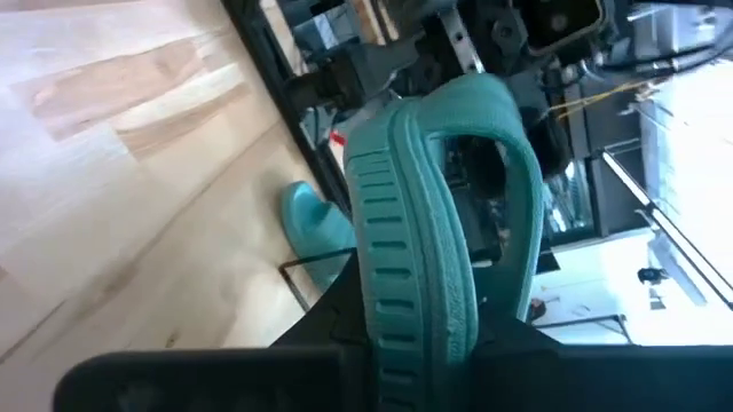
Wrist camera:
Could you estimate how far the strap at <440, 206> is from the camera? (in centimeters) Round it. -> 7 centimeters
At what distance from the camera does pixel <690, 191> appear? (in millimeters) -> 3591 millimeters
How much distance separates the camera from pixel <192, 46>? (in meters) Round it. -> 0.43 meters
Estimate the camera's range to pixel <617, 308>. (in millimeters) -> 4780 millimeters
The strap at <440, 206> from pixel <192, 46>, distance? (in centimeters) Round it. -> 46 centimeters
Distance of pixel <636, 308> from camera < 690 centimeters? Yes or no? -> yes
